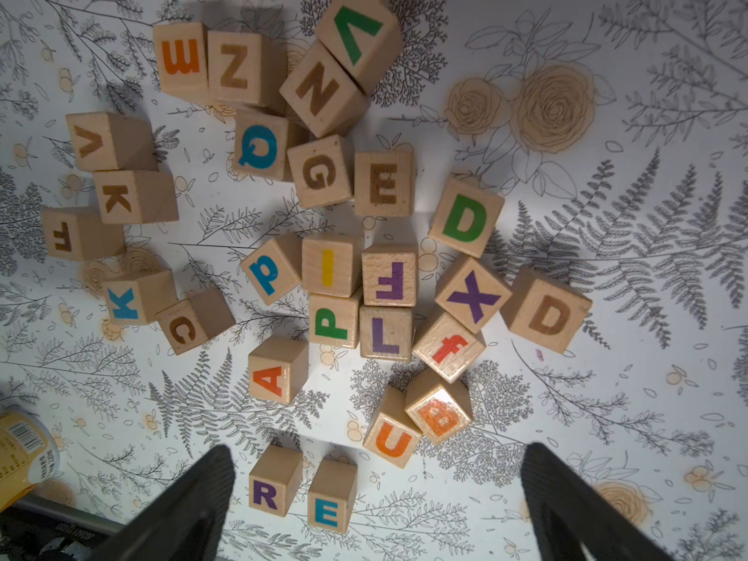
Input: Which side of the cube at (277, 361), left or right from the camera's view, can a gripper come in from sideways with no risk of bumping the plain-wood letter block at (545, 310)?
Output: left
Input: If the gripper must move toward the plain-wood letter block at (545, 310), should it shift right or left in the camera image?
Output: right
Input: Someone who gets it right says the cube at (277, 361) is on which side of the gripper in the camera view, left or right?
Output: left
